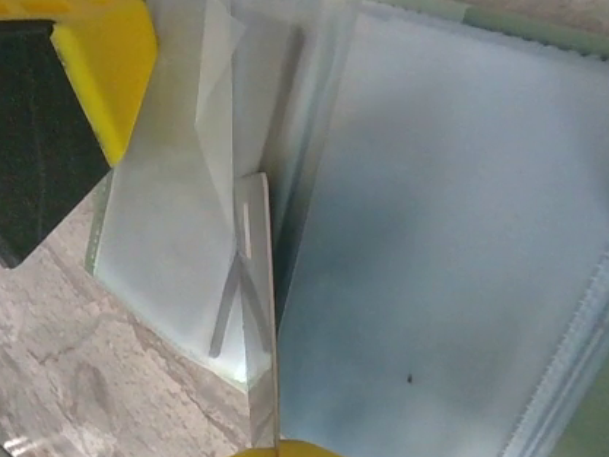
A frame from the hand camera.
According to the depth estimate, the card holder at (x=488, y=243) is 10.8 centimeters from the camera.
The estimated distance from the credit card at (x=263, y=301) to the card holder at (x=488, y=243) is 5.3 centimeters.
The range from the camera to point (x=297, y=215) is 13.7 centimeters.
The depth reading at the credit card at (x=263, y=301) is 13.4 centimeters.
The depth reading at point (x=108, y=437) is 21.7 centimeters.
